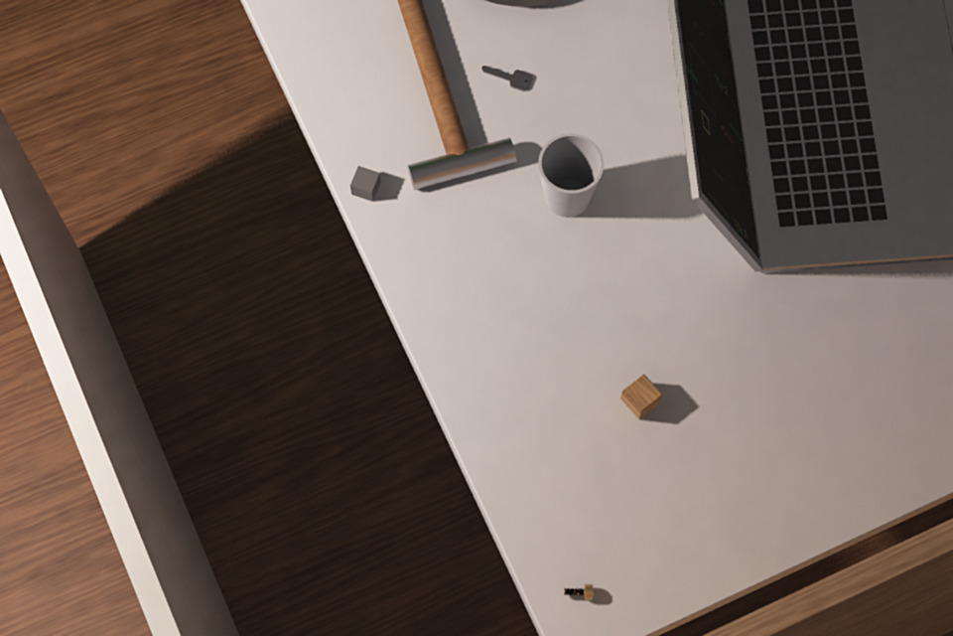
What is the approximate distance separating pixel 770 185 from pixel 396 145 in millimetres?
390

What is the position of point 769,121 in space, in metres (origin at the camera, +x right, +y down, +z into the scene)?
(0.306, -0.204, 1.896)

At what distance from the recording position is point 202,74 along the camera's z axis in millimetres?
2610

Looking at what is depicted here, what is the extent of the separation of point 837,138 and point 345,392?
2.739ft

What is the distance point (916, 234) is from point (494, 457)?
1.606 feet

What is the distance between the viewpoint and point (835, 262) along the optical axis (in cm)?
184.4

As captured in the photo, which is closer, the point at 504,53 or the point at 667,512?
the point at 667,512

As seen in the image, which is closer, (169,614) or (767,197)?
(169,614)

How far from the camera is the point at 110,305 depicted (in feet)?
8.172

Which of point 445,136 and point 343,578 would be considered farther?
point 343,578

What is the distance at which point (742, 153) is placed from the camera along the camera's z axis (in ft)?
6.106

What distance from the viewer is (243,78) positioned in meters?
2.607

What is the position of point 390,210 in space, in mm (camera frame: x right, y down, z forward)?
(-89, -111, 1877)

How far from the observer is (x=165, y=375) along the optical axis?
2457 mm

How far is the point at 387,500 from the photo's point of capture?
2.398 meters

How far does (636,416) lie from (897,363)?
0.883 feet

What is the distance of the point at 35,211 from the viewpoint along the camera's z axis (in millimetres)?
1932
